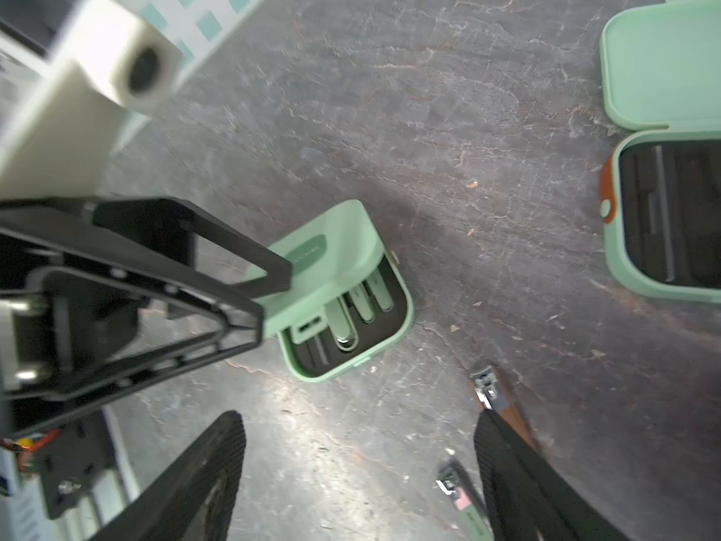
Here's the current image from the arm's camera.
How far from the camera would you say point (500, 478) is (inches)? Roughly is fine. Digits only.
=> 3
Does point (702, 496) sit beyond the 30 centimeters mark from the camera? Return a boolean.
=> false
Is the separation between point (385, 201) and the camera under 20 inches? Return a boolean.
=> true
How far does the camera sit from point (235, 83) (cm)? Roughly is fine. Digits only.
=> 37
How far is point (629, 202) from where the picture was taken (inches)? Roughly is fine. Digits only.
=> 8
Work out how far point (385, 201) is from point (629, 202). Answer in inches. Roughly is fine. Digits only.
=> 7
